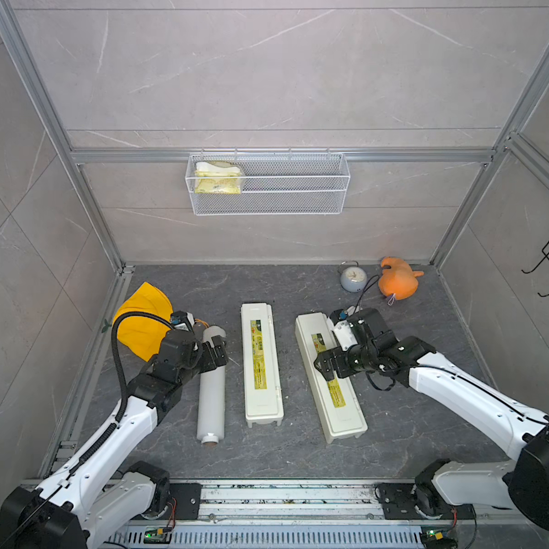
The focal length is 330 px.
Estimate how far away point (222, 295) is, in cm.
113.9
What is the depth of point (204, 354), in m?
0.733
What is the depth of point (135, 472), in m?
0.655
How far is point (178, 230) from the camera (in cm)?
114.3
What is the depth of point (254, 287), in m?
1.160
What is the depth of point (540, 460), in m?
0.399
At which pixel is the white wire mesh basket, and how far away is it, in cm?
(324, 187), 89.6 cm
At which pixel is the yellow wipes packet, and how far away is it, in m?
(212, 177), 0.889 m
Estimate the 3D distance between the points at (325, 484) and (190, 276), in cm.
77.7
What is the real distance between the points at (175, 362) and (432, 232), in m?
1.001
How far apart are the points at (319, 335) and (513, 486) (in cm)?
53.5
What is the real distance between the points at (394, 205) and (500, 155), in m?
0.295
